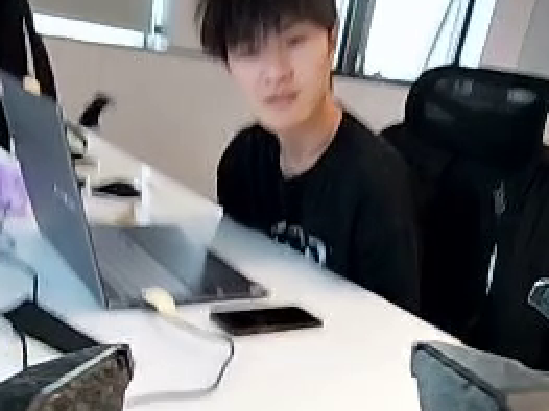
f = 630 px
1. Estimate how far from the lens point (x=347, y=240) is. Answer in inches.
39.2 in.
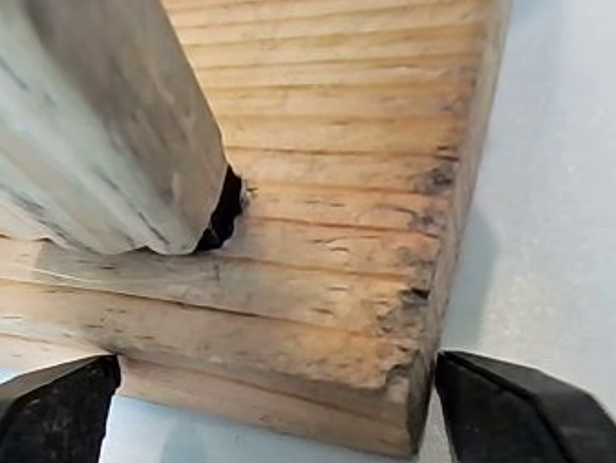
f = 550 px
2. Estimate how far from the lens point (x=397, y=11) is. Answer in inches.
4.6 in.
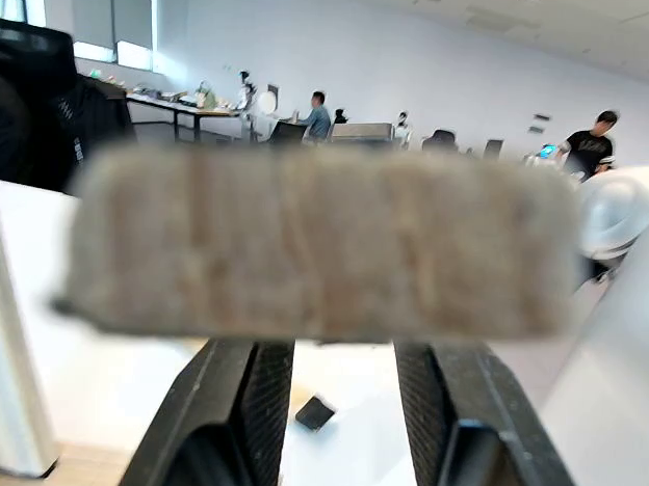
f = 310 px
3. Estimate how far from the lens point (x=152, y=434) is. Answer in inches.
2.2 in.
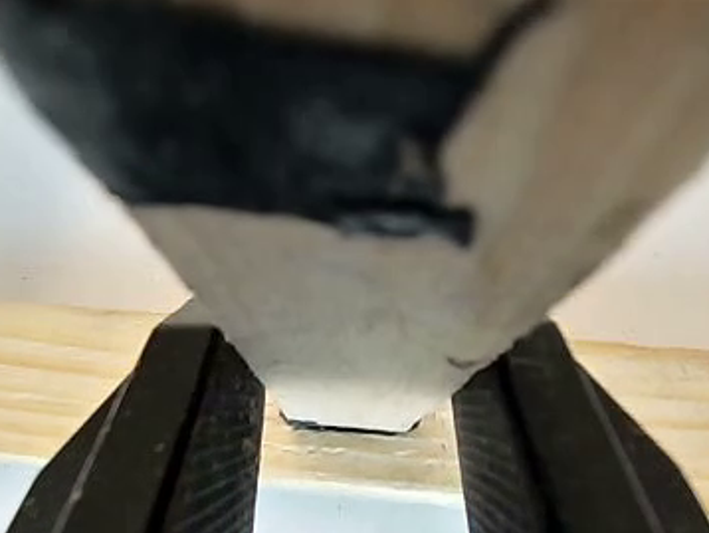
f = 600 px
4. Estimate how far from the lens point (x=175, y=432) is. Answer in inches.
2.4 in.
